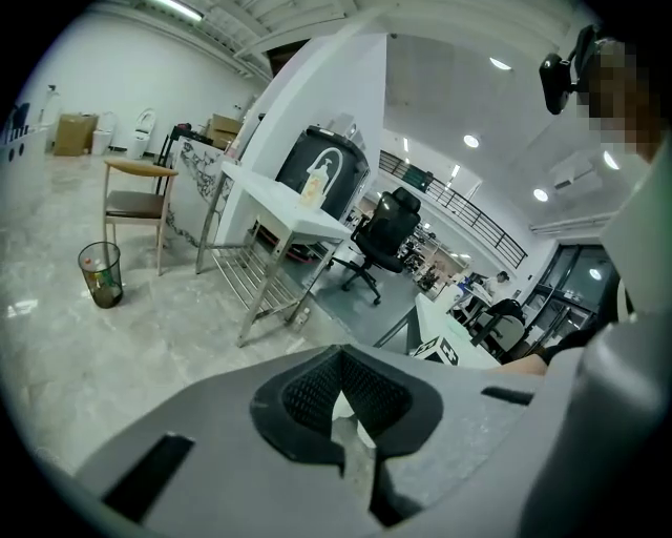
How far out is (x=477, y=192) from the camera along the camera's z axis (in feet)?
15.104

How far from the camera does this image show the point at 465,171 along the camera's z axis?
458.0cm

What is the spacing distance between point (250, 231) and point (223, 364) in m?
1.065

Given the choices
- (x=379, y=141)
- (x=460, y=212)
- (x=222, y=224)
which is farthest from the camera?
(x=460, y=212)

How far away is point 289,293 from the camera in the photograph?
42.01 inches

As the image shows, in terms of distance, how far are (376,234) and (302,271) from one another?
3.033 ft

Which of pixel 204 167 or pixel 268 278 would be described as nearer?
pixel 268 278

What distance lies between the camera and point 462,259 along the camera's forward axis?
195.30 inches

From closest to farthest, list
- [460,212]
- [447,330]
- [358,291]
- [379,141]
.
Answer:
[447,330] < [358,291] < [379,141] < [460,212]

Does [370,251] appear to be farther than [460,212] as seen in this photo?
No

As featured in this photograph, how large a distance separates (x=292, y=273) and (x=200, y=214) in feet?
2.941

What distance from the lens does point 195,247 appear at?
3.704 feet

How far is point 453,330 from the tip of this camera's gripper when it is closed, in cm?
69.4

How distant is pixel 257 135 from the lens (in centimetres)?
90.5

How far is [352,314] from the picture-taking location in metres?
1.171

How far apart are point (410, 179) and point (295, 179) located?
620.9 centimetres

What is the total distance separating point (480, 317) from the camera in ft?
3.935

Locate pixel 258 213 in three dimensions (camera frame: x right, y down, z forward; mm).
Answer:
(-367, -245, 674)

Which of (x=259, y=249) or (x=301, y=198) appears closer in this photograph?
(x=301, y=198)

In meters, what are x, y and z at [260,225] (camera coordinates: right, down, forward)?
(-0.661, -0.353, 1.264)

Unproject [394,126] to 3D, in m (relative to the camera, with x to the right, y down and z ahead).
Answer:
(2.229, -5.562, 4.916)

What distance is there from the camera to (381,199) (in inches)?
65.28

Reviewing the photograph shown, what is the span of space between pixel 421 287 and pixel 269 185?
4.561 m

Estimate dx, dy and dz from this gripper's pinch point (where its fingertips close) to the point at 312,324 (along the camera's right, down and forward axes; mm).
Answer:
(-189, 354, 968)

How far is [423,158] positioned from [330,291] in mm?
7000

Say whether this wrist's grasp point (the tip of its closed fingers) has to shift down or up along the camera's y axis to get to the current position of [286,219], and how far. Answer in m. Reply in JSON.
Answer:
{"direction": "up", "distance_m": 0.211}

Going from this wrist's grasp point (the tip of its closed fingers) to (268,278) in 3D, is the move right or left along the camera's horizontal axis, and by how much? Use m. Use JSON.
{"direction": "left", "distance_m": 0.278}
